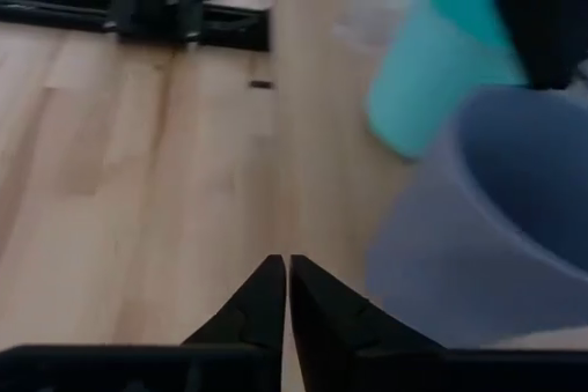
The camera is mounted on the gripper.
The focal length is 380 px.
Q1. How far ahead of the fingertips, in the direction they point, is the grey-blue mug near 496,219? (in cm) No need to be exact. Tell me briefly.
A1. 2 cm along the approach axis.

Q2. Please state the horizontal and vertical adjustment that aligns the gripper's axis with the grey-blue mug near 496,219. (in cm) No need to be exact. Tell me briefly.
A2. 7 cm right and 1 cm up, then it's aligned.

